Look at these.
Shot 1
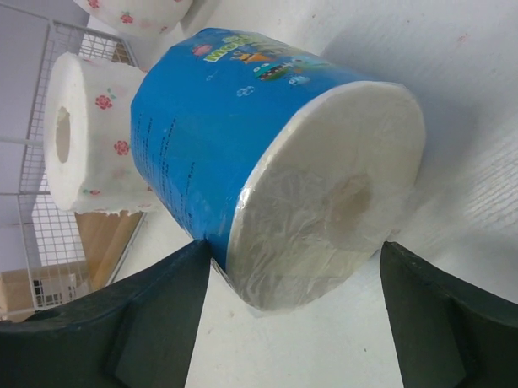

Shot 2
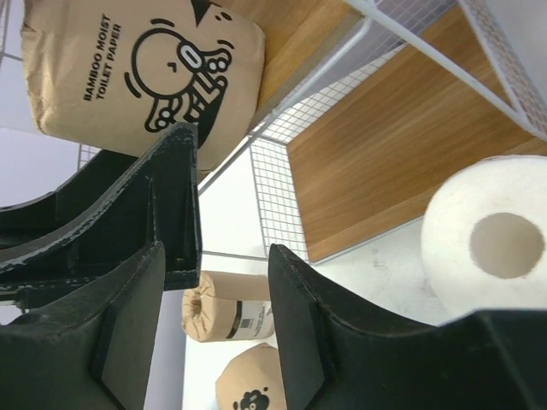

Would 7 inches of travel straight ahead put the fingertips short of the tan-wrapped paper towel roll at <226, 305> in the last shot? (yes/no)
no
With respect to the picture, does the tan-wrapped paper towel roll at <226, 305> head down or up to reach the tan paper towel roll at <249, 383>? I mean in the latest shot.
down
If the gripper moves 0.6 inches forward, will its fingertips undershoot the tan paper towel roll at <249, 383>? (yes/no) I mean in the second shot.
yes
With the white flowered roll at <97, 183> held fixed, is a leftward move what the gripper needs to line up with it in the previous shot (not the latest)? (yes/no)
yes
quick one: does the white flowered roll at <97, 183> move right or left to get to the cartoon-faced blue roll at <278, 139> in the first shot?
right
